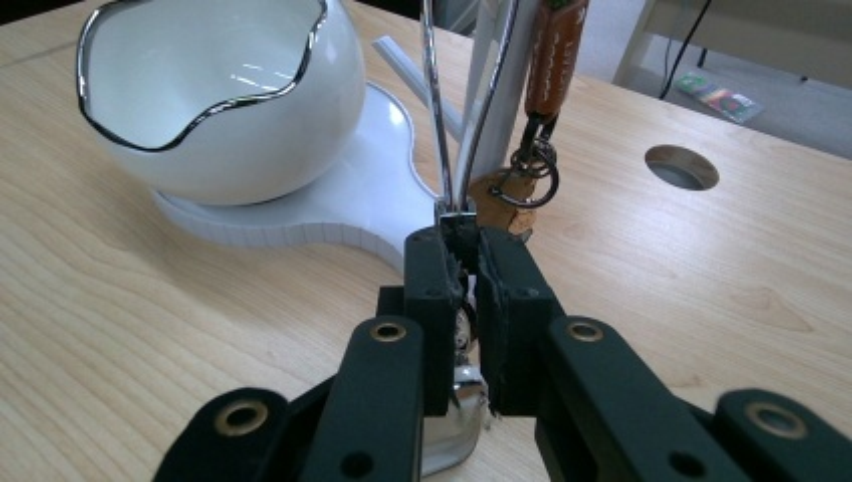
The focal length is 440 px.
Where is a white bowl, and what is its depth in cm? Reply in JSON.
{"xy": [220, 81], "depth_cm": 26.3}
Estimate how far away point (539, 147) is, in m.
0.158
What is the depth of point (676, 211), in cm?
27.3
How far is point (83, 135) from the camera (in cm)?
29.0
